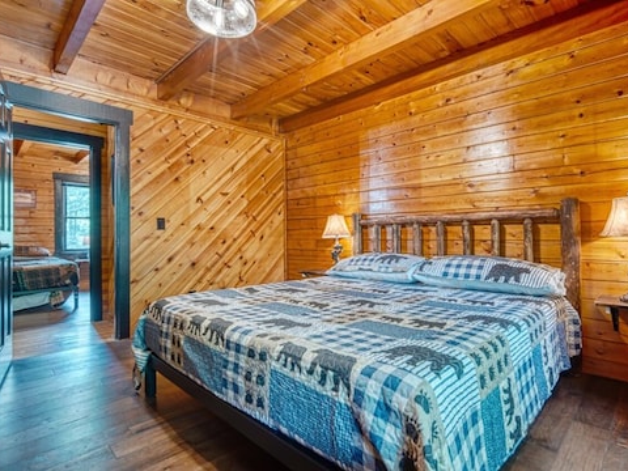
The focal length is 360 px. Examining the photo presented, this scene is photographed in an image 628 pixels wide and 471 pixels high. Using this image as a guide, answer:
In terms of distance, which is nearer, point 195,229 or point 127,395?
point 127,395

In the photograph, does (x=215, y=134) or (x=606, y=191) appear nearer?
(x=606, y=191)

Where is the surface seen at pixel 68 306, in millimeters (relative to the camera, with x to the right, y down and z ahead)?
(-3342, 979, 5255)

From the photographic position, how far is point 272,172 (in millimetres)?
4502

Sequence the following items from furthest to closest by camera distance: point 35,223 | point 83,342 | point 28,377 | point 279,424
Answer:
point 35,223, point 83,342, point 28,377, point 279,424

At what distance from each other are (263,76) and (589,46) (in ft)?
8.56

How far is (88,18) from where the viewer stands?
241 centimetres

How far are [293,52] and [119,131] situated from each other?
1.74 metres

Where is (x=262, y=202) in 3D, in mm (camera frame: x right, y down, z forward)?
(-602, -400, 4401)

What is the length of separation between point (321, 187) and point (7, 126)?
267 cm

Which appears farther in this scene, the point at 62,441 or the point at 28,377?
the point at 28,377

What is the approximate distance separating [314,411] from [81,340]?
10.5ft

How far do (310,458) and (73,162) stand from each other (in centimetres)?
775

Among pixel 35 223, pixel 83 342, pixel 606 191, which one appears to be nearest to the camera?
pixel 606 191

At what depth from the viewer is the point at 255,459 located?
157 centimetres

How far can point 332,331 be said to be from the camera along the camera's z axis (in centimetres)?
139

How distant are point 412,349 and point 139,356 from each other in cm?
171

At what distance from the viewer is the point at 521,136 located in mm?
2571

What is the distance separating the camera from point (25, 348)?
10.7ft

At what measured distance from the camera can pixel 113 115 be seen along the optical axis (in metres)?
3.38

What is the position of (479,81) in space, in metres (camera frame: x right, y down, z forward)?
(1.32, -1.22, 2.78)

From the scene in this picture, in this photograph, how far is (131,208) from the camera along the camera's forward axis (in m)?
3.49

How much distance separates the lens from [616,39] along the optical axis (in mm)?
2151
